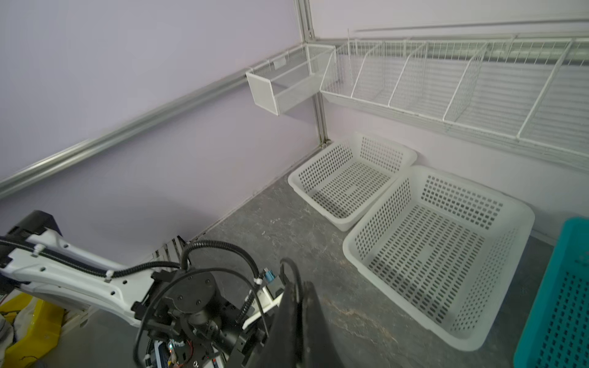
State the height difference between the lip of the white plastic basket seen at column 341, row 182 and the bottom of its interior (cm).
9.8

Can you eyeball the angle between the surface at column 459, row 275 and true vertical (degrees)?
89

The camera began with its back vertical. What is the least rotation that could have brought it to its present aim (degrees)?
41

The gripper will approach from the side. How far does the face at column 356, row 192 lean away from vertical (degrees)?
89

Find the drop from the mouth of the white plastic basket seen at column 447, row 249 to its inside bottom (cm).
10.0

